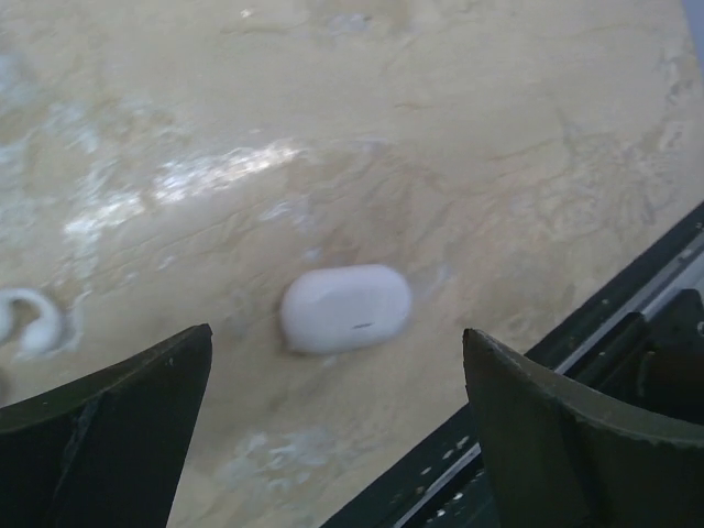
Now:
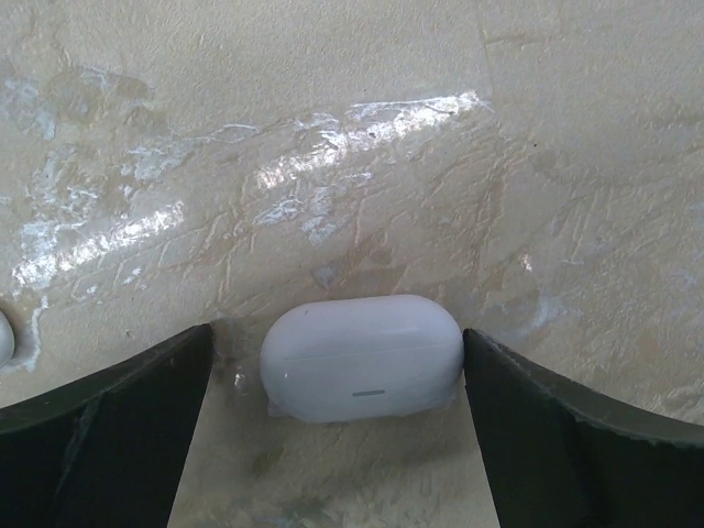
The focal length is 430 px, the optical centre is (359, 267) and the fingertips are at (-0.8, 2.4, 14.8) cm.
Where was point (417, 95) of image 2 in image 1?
[357, 136]
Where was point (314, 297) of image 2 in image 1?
[307, 270]
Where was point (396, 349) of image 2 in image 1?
[375, 295]
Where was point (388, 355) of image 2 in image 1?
[371, 299]
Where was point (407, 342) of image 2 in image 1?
[381, 290]
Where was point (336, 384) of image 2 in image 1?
[341, 321]
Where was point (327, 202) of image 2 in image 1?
[308, 205]
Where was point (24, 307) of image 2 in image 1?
[67, 295]
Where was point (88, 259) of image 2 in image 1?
[127, 250]
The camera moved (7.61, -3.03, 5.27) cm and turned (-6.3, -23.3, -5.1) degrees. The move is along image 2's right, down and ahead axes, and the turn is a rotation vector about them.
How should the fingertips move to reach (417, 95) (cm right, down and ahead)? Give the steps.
Same point in image 1: (357, 136)
Lens distortion: small
Corrected for the turn = (357, 136) rotated by (6.3, 23.3, 5.1) degrees = (562, 75)
Shift in x = 562 - 417 = 145 px
Pixels from centre = 562 - 359 = 203 px
Depth = (focal length × move right - pixels from centre × move ahead) / shift = (430 × 7.61 - 203 × 5.27) / 145 = (3272.3 - 1069.81) / 145 = 2202.49 / 145 = 15.2 cm
Right of the camera = (x - centre x) × depth / focal length = (417 - 359) × 15.2 / 430 = 2.1 cm
Down from the camera = (y - centre y) × depth / focal length = (95 - 267) × 15.2 / 430 = -6.1 cm
From the fingertips = (right, down, depth) - fingertips = (2.1, -6.1, 15.2) - (-0.8, 2.4, 14.8) = (2.9, -8.5, 0.4) cm
Would closing now pinch that exact spot? no
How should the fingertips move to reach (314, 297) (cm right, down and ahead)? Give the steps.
Same point in image 1: (307, 270)
Lens distortion: small
Corrected for the turn = (307, 270) rotated by (6.3, 23.3, 5.1) degrees = (488, 224)
Shift in x = 488 - 314 = 174 px
Pixels from centre = 488 - 359 = 129 px
Depth = (focal length × move right - pixels from centre × move ahead) / shift = (430 × 7.61 - 129 × 5.27) / 174 = (3272.3 - 679.83) / 174 = 2592.47 / 174 = 14.9 cm
Right of the camera = (x - centre x) × depth / focal length = (314 - 359) × 14.9 / 430 = -1.6 cm
Down from the camera = (y - centre y) × depth / focal length = (297 - 267) × 14.9 / 430 = 1.0 cm
From the fingertips = (right, down, depth) - fingertips = (-1.6, 1.0, 14.9) - (-0.8, 2.4, 14.8) = (-0.8, -1.4, 0.1) cm
Would closing now pinch that exact spot? maybe
